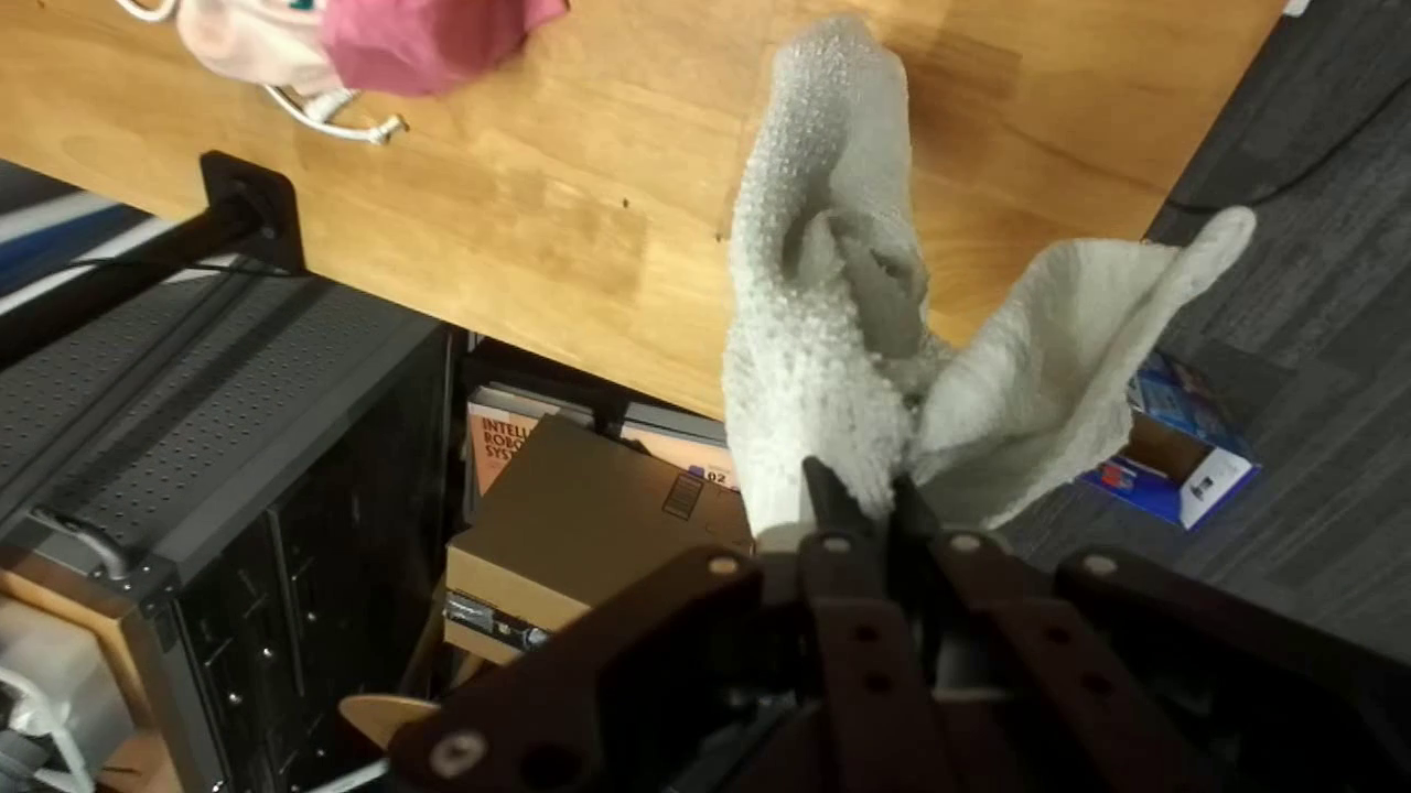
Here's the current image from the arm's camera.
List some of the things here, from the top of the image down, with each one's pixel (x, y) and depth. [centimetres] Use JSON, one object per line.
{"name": "pink drawstring bag", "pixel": [404, 47], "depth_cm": 40.9}
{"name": "book", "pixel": [501, 416], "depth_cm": 117.3}
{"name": "book", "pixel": [695, 444], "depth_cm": 108.8}
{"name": "blue box", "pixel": [1183, 458], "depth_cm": 157.7}
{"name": "brown cardboard box", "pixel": [578, 517], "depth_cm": 102.4}
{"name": "white plastic container", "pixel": [64, 688], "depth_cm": 96.2}

